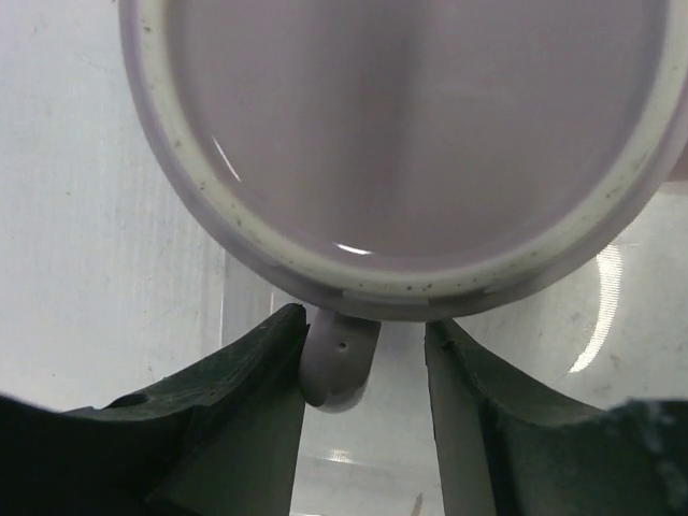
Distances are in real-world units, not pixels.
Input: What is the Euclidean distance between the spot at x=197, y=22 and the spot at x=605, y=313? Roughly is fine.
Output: roughly 6in
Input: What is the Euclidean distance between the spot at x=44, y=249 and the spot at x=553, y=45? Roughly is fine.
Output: roughly 8in
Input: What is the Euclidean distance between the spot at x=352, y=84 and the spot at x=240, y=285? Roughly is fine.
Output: roughly 5in
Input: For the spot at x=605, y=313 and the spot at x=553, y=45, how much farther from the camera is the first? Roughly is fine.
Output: roughly 4in
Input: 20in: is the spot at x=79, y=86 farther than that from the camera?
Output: nope
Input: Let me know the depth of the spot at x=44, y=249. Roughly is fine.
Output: roughly 8in
